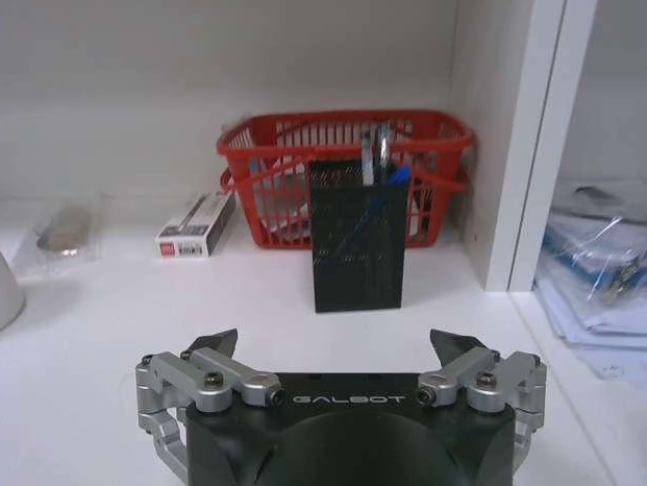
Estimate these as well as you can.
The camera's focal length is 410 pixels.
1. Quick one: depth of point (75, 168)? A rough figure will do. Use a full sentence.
Seen from the camera, point (75, 168) lies at a depth of 594 millimetres.
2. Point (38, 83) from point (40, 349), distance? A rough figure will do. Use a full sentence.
Point (38, 83) and point (40, 349) are 414 millimetres apart.
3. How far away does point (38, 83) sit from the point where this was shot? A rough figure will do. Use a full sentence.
From where the picture was taken, point (38, 83) is about 542 millimetres away.
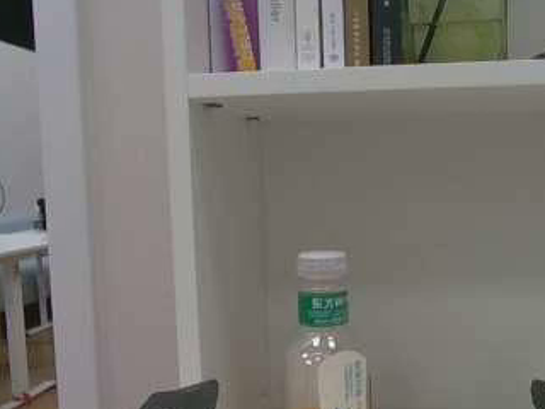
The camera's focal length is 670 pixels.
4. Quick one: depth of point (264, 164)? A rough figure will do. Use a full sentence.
Seen from the camera, point (264, 164) lies at a depth of 755 millimetres.
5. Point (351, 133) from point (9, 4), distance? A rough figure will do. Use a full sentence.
Point (351, 133) and point (9, 4) are 6510 millimetres apart.
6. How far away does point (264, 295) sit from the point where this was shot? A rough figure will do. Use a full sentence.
From where the picture was taken, point (264, 295) is about 753 millimetres away.
